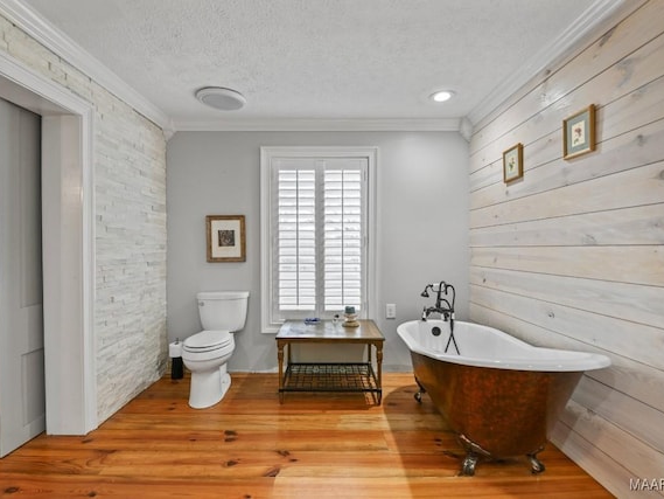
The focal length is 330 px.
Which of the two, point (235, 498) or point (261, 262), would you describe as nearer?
point (235, 498)

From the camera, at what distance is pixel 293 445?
81.2 inches

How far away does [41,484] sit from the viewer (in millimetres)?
1730

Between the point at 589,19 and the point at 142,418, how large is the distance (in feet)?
11.9

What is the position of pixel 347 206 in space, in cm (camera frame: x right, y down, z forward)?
(14, -41, 314)

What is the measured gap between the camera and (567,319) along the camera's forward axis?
6.22 ft

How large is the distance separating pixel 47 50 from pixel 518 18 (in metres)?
2.58

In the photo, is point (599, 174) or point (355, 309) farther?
point (355, 309)

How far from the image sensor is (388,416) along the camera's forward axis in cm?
241

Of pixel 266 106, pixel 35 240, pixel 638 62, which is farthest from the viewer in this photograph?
pixel 266 106

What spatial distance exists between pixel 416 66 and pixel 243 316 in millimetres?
2445

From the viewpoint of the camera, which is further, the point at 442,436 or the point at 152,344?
the point at 152,344

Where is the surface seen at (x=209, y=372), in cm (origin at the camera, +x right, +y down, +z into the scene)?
(-95, 95, 258)

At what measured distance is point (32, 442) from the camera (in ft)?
6.83

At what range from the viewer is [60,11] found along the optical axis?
5.51 feet

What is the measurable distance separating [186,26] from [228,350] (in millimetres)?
2173

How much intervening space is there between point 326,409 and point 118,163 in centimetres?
240

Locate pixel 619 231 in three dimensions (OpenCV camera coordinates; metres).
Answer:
(1.36, -0.08, 1.57)

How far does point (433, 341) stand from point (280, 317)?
4.63ft

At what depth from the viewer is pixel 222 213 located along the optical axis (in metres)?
3.17

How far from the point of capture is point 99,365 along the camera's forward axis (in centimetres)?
223

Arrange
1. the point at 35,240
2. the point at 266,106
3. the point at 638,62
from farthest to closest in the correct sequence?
the point at 266,106, the point at 35,240, the point at 638,62

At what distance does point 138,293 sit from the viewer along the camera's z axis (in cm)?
269
